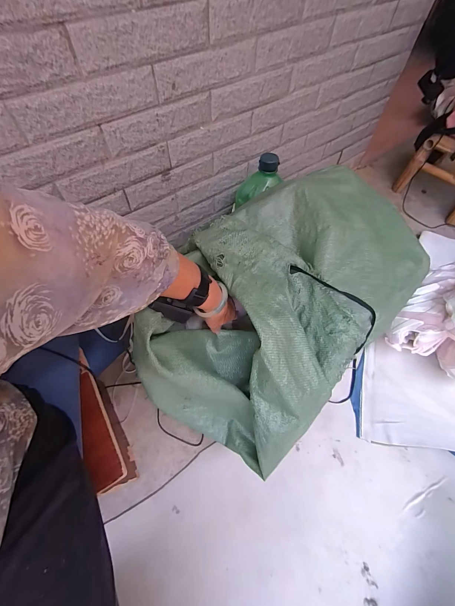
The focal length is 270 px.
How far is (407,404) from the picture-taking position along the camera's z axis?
717 mm

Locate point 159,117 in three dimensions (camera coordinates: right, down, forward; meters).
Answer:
(-0.137, -0.375, 0.534)

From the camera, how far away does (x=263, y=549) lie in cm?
57.1

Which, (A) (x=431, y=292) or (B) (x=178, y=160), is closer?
(B) (x=178, y=160)

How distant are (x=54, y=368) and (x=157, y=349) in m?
0.186

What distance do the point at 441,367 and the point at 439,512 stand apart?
0.354m

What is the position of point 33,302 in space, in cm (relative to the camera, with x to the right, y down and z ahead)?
(-14.6, -0.1, 20.1)

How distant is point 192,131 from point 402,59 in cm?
85.3

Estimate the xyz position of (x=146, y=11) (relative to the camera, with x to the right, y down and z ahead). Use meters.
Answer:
(-0.126, -0.455, 0.414)

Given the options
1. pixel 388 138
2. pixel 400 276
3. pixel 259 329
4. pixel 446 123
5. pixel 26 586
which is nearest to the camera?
pixel 26 586

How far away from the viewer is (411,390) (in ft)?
2.415

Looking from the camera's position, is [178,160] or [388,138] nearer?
[178,160]

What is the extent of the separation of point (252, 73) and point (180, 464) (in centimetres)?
91.4

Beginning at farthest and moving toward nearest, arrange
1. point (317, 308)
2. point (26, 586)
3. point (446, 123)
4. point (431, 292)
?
point (446, 123) > point (431, 292) > point (317, 308) > point (26, 586)

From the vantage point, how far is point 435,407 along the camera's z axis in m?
0.709

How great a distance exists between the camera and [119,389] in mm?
688

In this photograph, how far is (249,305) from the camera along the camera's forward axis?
0.421m

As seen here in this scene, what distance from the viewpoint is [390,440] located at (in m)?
0.670

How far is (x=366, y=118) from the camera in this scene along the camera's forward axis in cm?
99.9

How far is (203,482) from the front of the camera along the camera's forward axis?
0.633 metres

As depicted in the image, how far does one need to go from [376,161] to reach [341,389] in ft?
3.925

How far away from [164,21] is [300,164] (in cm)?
60.5

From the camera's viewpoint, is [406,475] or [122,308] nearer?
[122,308]
